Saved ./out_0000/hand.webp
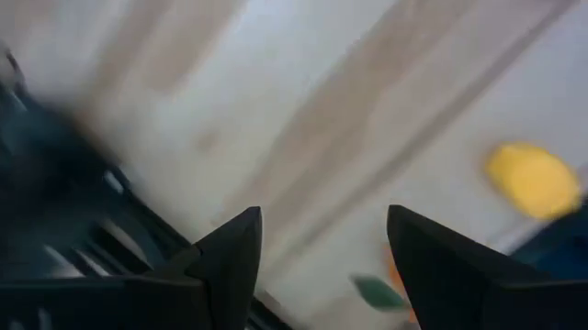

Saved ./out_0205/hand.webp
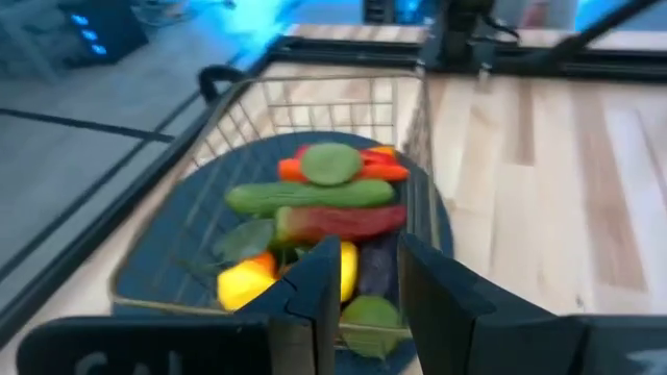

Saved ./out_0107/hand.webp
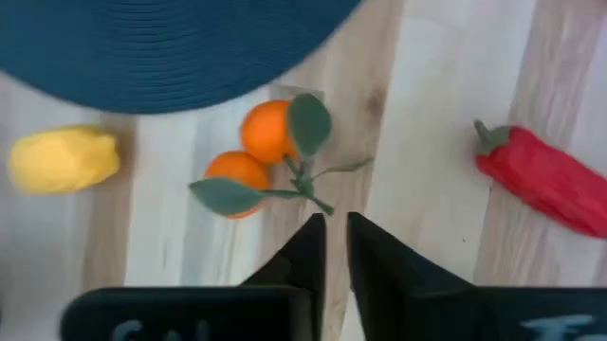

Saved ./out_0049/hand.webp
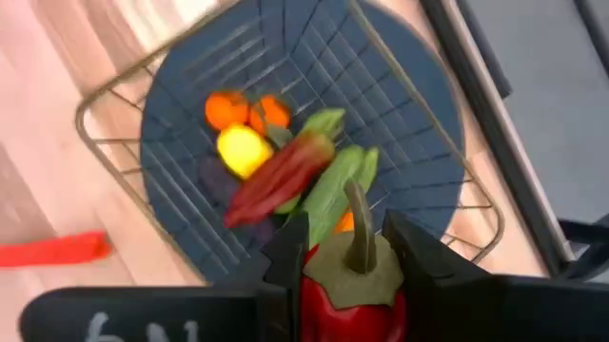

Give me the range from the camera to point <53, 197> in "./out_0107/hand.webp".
approximately 9.2 inches
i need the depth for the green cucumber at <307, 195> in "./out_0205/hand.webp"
approximately 13.2 inches
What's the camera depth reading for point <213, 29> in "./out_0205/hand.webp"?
approximately 128.9 inches
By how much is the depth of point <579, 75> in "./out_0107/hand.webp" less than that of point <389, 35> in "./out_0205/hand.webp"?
20.2 inches
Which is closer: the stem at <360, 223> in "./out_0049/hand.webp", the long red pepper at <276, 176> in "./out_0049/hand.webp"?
the stem
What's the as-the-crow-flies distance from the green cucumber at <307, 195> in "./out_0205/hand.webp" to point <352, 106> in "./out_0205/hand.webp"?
approximately 10.8 inches
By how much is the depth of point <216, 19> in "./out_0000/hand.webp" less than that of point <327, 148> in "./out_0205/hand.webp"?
3.7 inches
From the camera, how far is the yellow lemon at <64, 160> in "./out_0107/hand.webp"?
approximately 7.3 inches
